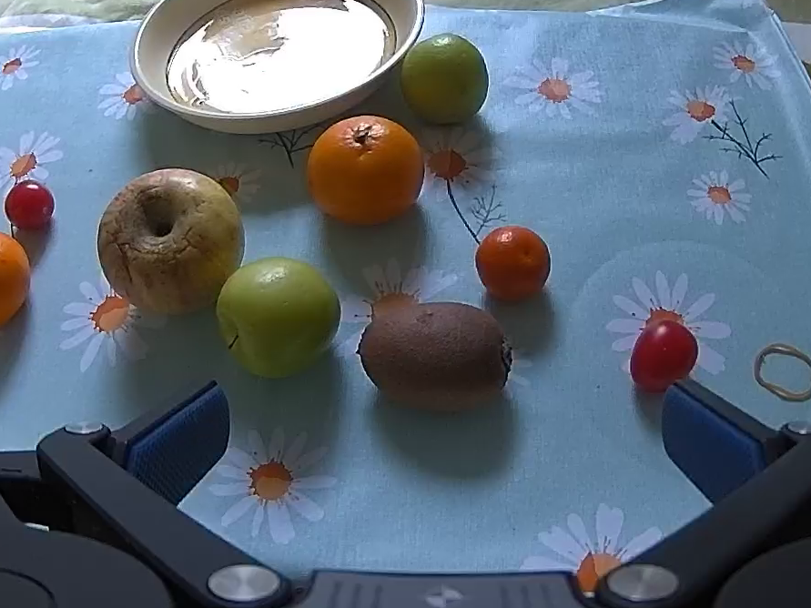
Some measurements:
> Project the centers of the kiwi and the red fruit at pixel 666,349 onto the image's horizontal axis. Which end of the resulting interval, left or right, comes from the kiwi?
left
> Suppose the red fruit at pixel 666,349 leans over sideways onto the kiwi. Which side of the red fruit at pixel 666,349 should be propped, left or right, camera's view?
left
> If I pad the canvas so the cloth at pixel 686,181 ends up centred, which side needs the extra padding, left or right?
right
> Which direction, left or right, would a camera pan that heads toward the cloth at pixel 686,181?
right
